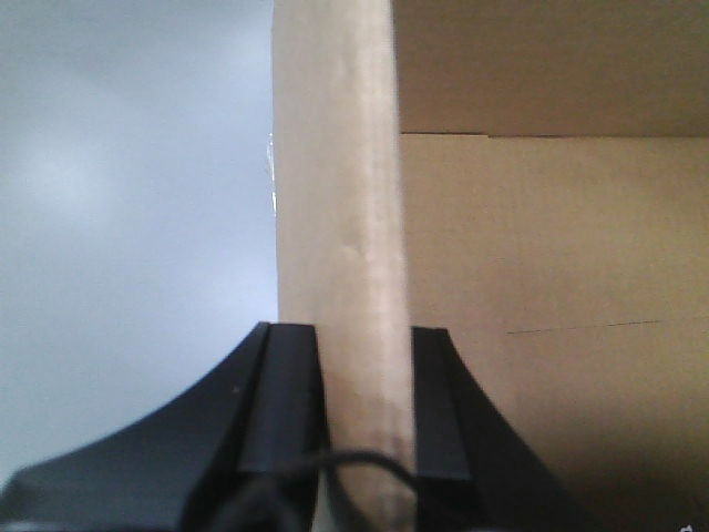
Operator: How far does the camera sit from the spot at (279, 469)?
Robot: About 7.4 centimeters
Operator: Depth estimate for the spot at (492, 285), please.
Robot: About 33.1 centimeters
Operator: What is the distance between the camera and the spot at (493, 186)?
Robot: About 35.0 centimeters
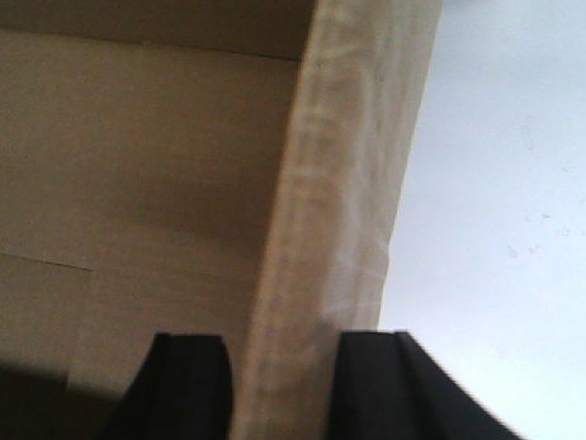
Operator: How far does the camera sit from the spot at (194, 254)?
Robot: About 35.2 centimeters
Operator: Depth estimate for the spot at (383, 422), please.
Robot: About 8.8 centimeters
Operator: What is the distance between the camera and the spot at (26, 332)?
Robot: About 35.5 centimeters
